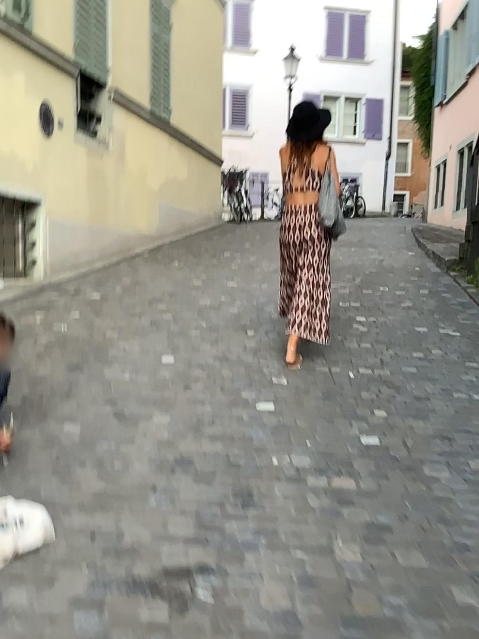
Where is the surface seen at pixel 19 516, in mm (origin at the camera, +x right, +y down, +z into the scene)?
(-769, 692, 2716)

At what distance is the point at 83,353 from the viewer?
4.77 meters

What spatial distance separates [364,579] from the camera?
2.57 metres

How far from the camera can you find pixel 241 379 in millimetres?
4622

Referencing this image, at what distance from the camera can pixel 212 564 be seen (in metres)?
2.56

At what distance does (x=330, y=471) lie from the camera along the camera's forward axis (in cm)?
346

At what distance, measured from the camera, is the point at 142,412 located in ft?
13.3

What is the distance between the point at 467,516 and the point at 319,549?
71cm

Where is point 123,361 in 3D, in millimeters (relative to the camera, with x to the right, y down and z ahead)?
(-697, 253, 4716)

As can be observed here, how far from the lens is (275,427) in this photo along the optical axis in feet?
13.0

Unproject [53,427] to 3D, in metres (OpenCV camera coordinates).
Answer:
(-0.92, 0.54, 3.86)

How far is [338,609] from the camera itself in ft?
7.81

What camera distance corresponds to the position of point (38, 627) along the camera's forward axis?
215 cm
